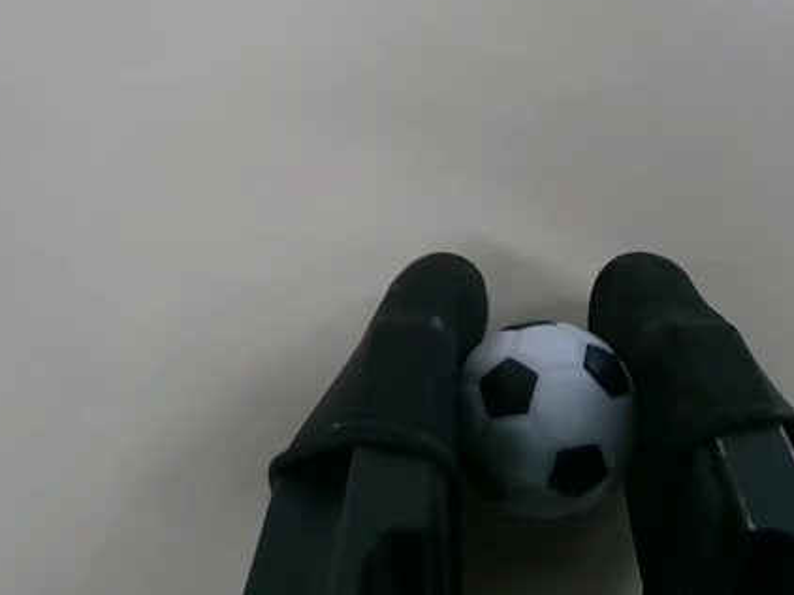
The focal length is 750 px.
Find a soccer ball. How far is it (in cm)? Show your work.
Position in the image: (542, 411)
Endpoints: (547, 322), (547, 516)
Size in the image = 516 - 322 = 194 px
Physical size ≈ 2.0 cm
Depth = focal length · physical size / size in the image = 750 · 2.0 / 194 = 7.7 cm
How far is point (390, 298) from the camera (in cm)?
8.5
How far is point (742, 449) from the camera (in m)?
0.062
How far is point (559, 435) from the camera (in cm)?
7.4
